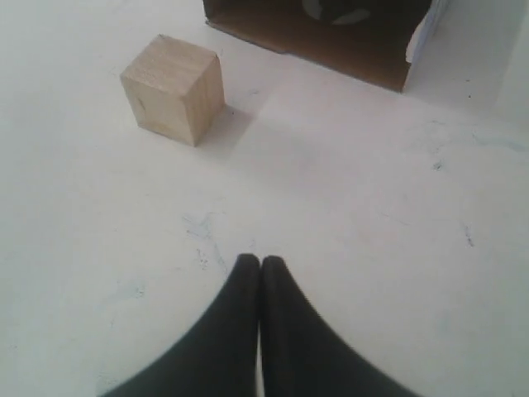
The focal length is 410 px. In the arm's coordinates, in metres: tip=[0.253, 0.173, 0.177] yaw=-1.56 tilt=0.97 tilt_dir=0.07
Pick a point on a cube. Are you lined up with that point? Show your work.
Cube: pixel (173, 88)
Spot straight below the gripper: (280, 389)
Offset right in the image ≈ -0.085 m
Offset up in the image ≈ 0.222 m
Image right, in the arm's axes = (cos(yaw), sin(yaw)) = (cos(-1.56), sin(-1.56)) = (0.011, -1.000)
Image up, in the arm's axes = (-sin(yaw), cos(yaw)) = (1.000, 0.011)
Move = offset right * image right + offset up * image up = -0.085 * (0.011, -1.000) + 0.222 * (1.000, 0.011) = (0.221, 0.087) m
New position = tip + move = (0.253, 0.173) + (0.221, 0.087) = (0.474, 0.260) m
Distance to move = sqrt(0.221^2 + 0.087^2) = 0.238 m
Lined up (within 0.02 m)? 0.238 >= 0.02, so no
